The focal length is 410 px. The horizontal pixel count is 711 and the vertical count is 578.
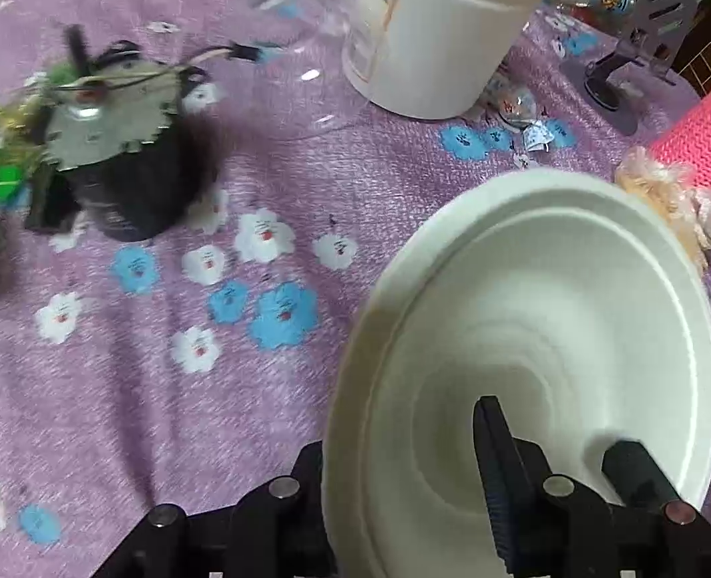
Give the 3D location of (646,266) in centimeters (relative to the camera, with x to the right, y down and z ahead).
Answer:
(10.6, -0.9, 12.3)

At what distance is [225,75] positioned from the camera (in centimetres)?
18.8

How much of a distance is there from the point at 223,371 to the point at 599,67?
1.095 feet

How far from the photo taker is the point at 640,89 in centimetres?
27.3

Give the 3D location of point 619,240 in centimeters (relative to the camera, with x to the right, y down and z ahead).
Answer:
(9.2, -1.8, 12.3)

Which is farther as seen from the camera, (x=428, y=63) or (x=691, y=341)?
(x=428, y=63)

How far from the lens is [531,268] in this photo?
127 millimetres

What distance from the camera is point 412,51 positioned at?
16.2cm

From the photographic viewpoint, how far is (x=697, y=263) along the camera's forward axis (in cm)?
18.4

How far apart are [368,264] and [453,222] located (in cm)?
7.8

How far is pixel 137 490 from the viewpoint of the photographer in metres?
0.122

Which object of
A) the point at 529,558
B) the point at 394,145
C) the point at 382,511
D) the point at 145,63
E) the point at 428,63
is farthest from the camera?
the point at 394,145

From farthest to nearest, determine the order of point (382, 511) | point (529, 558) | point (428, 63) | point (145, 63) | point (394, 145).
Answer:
1. point (394, 145)
2. point (428, 63)
3. point (145, 63)
4. point (382, 511)
5. point (529, 558)

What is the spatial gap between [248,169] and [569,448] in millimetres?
177

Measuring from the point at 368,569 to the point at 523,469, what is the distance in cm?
4.3

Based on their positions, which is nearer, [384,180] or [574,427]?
[574,427]

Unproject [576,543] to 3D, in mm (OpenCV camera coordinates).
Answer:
(38, 46, 55)

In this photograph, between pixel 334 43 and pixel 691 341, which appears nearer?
pixel 691 341

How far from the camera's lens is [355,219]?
6.86 inches

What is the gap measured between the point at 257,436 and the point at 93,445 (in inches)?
2.69

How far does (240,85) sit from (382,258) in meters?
0.118

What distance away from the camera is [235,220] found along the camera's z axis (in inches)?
6.40

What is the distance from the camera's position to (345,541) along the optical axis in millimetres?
77
